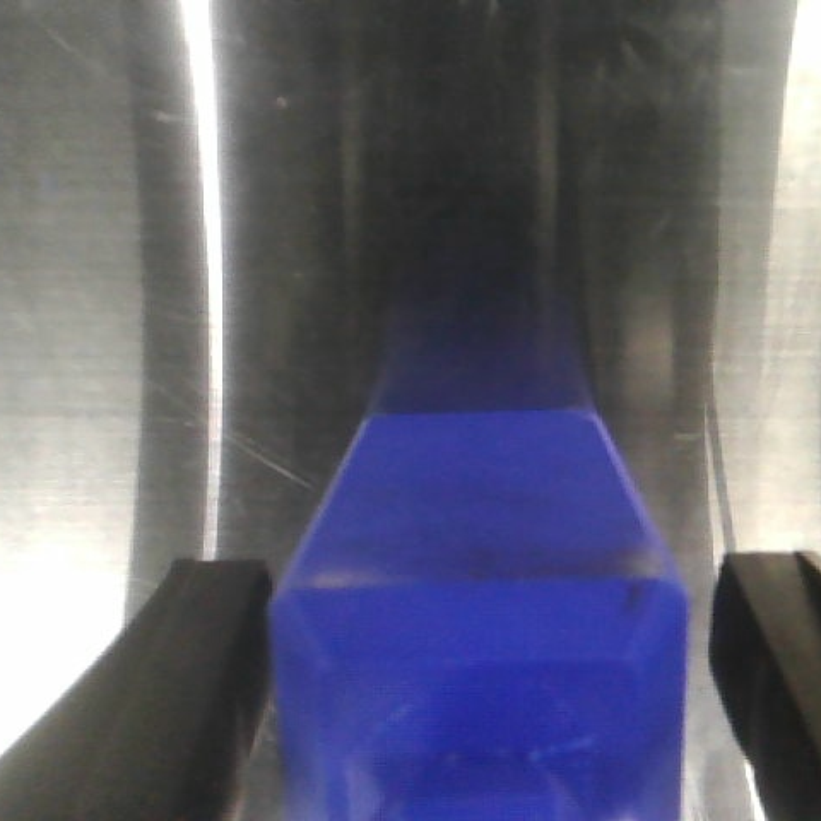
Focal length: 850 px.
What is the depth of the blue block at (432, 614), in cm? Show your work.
Real size ≈ 4.4 cm
Endpoints: (272, 614), (685, 614)
Apparent size = 685 - 272 = 413 px
Distance from the camera = focal length * real size / apparent size = 850 * 4.4 / 413 = 9.1 cm
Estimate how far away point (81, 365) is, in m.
0.158
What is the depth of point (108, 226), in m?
0.152
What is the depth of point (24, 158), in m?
0.150
